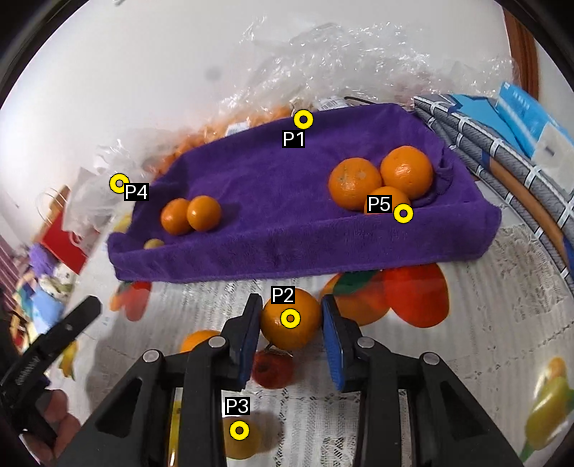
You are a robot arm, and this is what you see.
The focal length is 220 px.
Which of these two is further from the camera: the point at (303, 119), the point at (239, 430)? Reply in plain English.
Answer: The point at (303, 119) is the more distant one.
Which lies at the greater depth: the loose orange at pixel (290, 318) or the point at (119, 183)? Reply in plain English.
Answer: The point at (119, 183), I'd say.
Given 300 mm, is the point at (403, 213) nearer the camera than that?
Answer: yes
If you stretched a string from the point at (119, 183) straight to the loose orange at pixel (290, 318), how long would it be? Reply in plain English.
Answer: Close to 363 mm.
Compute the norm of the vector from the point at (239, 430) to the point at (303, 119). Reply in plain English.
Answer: They're about 315 mm apart.
